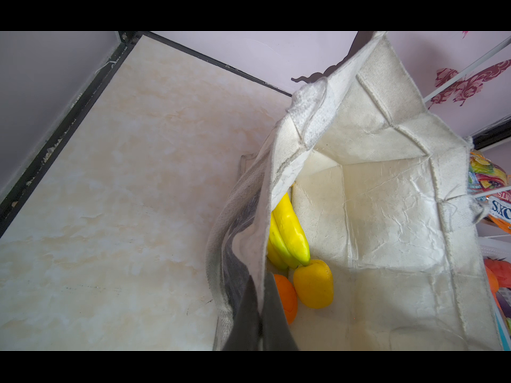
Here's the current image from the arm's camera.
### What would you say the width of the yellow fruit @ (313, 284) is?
~6.1 centimetres

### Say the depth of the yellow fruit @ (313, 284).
~27.4 centimetres

